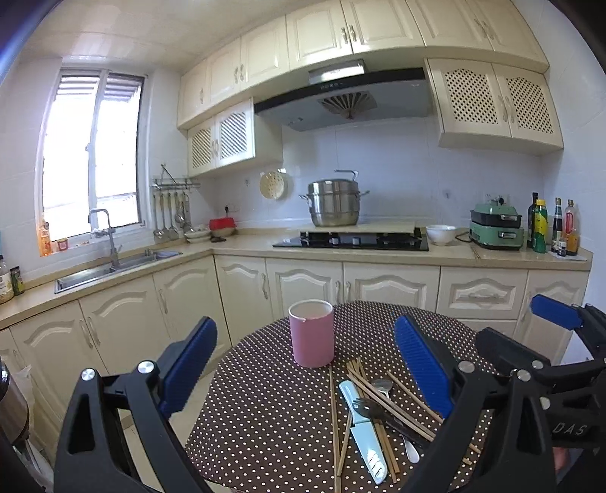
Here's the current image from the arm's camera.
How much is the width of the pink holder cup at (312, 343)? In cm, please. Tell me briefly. Best guess: 7.0 centimeters.
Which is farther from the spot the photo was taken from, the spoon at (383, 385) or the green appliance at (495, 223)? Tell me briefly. It's the green appliance.
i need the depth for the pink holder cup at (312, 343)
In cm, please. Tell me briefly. Close to 35.5 centimeters.
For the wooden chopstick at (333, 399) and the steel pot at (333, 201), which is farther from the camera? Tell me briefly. It's the steel pot.
